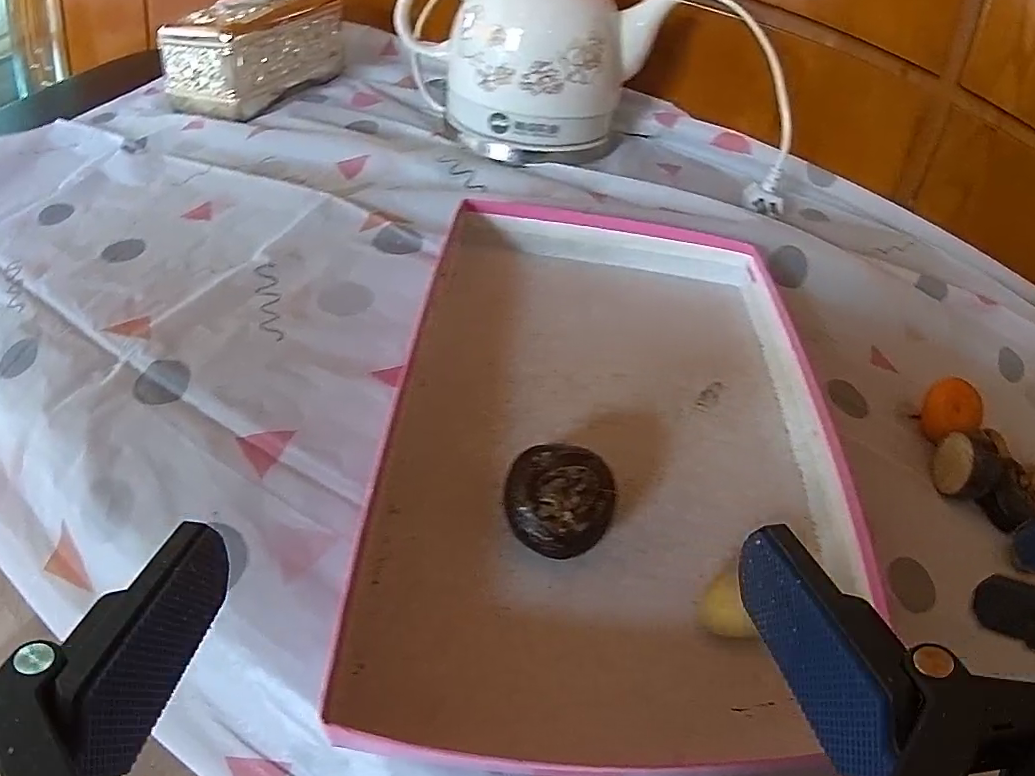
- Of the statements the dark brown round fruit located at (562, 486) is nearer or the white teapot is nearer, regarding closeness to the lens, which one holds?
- The dark brown round fruit is nearer.
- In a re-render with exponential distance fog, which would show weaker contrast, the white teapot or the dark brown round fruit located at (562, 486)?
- The white teapot.
